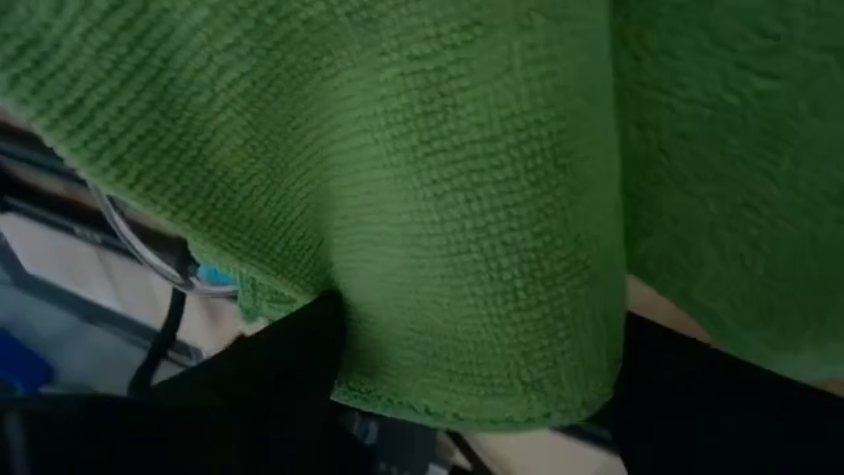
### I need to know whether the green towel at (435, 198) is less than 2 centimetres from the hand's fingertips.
No

